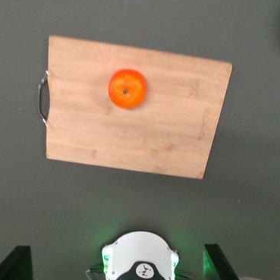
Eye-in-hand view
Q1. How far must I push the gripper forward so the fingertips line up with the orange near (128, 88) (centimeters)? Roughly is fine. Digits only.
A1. 34

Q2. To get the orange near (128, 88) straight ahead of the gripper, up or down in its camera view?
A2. up

